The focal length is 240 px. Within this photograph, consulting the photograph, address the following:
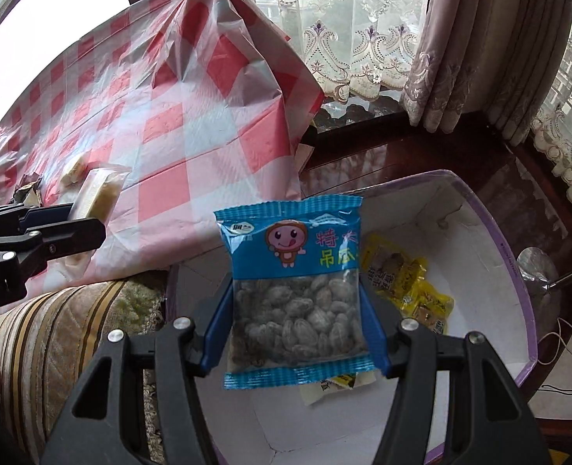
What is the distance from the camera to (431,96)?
0.72m

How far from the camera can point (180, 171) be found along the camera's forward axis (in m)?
0.20

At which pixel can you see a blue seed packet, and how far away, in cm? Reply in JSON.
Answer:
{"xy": [294, 289], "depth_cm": 10.9}

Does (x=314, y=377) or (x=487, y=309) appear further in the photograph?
(x=487, y=309)

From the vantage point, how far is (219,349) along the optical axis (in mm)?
81

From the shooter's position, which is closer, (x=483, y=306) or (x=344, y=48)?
(x=483, y=306)

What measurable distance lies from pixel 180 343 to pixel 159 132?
25.0 centimetres

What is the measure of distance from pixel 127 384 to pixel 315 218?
0.11 meters

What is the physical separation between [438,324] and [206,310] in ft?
0.88

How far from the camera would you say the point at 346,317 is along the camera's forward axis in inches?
4.03

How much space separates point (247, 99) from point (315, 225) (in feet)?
0.53

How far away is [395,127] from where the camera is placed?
97.2cm

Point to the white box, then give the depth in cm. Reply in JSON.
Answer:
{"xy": [484, 222], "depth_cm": 18.4}

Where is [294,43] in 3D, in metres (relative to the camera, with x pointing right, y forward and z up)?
(0.022, 0.654, 0.666)

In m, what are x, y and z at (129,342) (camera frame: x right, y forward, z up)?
(-0.057, 0.066, -0.041)

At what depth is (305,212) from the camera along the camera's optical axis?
0.12 m

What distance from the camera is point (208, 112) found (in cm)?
22.9

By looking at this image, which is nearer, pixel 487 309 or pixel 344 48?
pixel 487 309

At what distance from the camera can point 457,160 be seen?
94.5cm
